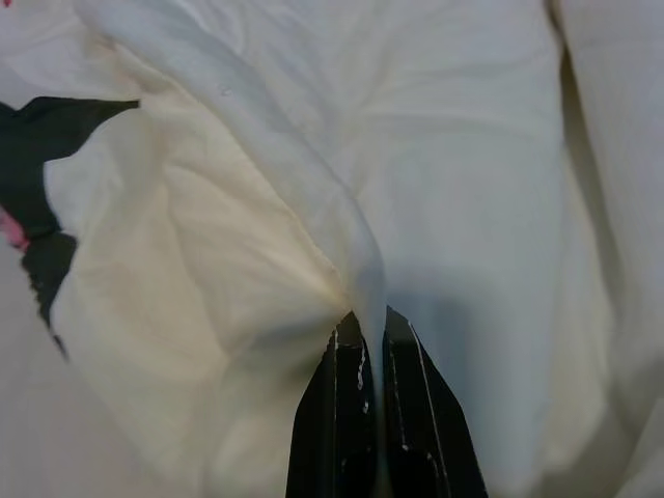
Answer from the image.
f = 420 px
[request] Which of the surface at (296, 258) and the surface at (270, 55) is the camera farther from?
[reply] The surface at (270, 55).
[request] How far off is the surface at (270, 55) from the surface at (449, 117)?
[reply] Roughly 7.9cm.
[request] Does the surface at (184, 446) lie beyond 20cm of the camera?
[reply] Nope.
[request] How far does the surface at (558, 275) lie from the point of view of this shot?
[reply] Roughly 12.5cm.
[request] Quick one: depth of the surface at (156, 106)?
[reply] Roughly 14.2cm.
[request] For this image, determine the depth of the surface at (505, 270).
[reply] Roughly 11.9cm.
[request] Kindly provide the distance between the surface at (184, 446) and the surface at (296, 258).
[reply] Roughly 6.6cm.
